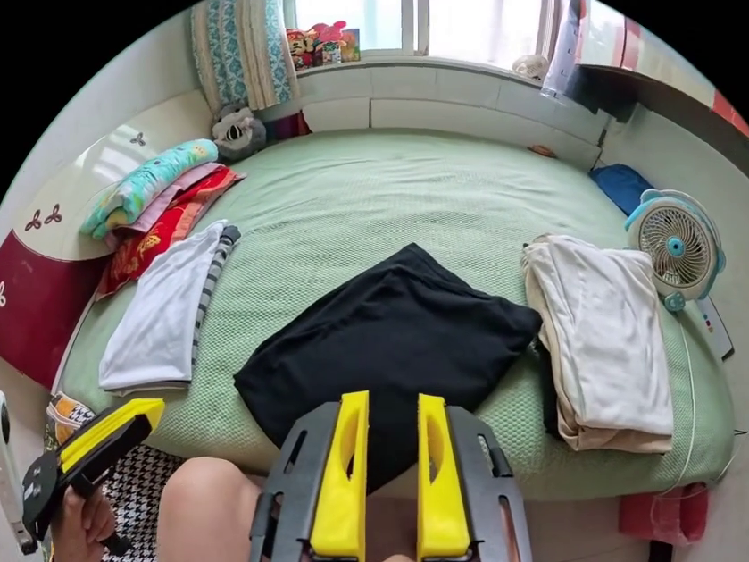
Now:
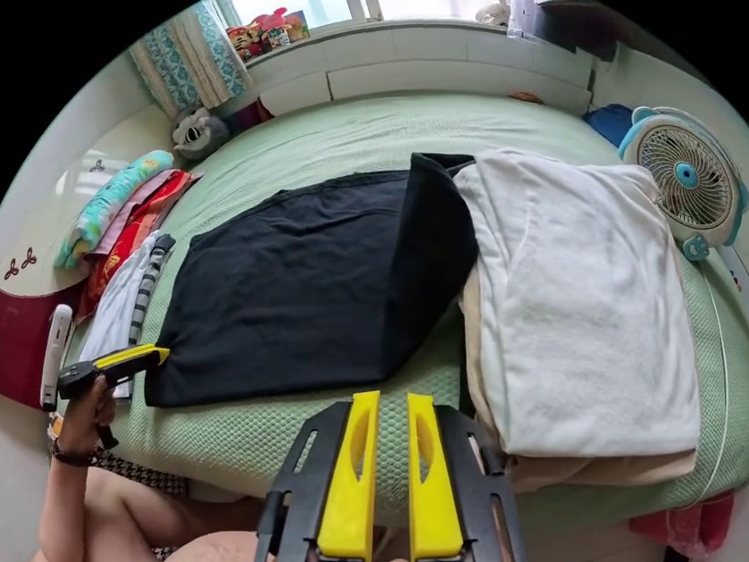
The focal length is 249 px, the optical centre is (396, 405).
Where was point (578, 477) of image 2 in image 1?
[610, 443]
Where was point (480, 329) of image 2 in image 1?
[560, 357]
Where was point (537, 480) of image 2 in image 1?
[594, 441]
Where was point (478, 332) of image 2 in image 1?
[558, 359]
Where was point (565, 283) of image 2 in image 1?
[602, 335]
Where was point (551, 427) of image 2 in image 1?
[602, 410]
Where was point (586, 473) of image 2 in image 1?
[614, 440]
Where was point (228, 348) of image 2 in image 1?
[338, 345]
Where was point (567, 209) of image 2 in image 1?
[601, 287]
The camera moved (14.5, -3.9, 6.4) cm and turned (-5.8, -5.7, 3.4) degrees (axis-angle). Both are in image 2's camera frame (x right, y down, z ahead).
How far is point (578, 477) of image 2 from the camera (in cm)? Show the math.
Same point in image 1: (610, 443)
Lens distortion: too large to triangulate
Estimated depth: about 12.9 cm
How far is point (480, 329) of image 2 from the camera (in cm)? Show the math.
Same point in image 1: (560, 357)
Lens distortion: too large to triangulate
Estimated depth: about 14.8 cm
